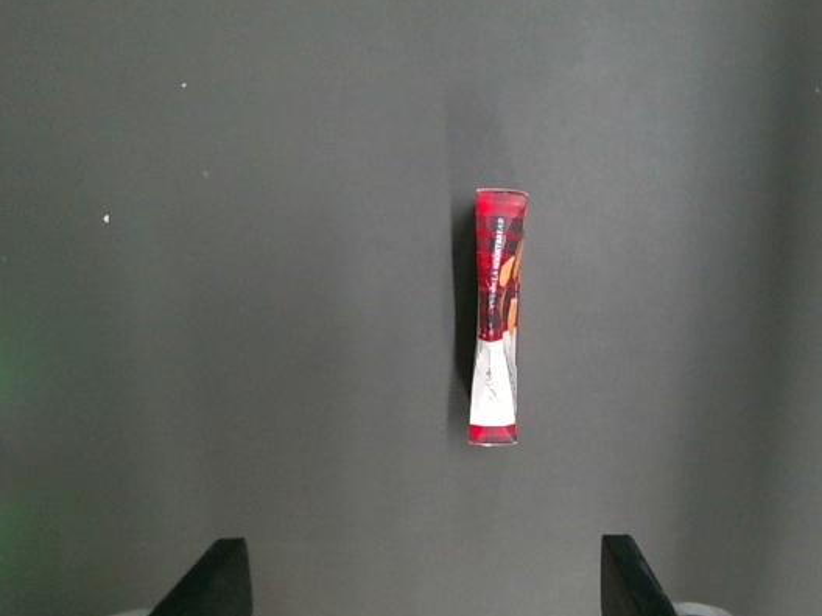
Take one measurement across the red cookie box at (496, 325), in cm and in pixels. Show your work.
Real size ≈ 21.2 cm
Edges: (493, 446), (501, 189)
Size in the image = √((501 − 493)² + (446 − 189)²) = 257 px
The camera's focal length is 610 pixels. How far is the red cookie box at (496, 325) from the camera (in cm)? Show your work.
Distance from the camera = focal length × real size ÷ size in the image = 610 × 21.2 ÷ 257 = 50.3 cm
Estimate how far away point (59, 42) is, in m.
0.562
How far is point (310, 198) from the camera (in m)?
0.582
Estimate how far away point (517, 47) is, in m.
0.560
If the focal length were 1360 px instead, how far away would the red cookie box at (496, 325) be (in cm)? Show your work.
Distance from the camera = focal length × real size ÷ size in the image = 1360 × 21.2 ÷ 257 = 112.2 cm
